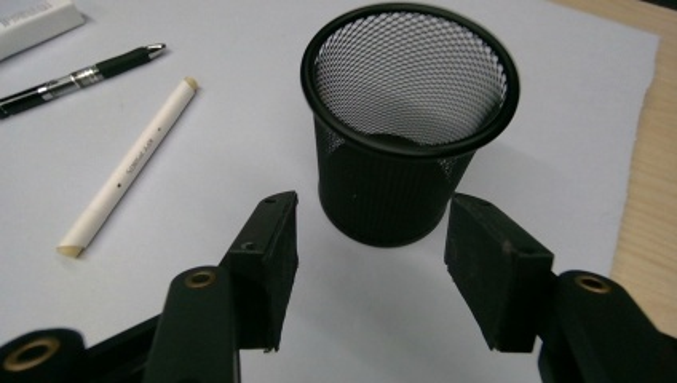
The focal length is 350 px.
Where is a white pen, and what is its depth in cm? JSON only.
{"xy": [90, 221], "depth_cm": 20.6}
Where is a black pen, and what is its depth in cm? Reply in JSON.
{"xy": [115, 66], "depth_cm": 27.3}
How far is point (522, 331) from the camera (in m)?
0.074
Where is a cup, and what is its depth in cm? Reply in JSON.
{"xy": [409, 82], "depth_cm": 19.8}
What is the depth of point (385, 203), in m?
0.164
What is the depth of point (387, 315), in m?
0.189
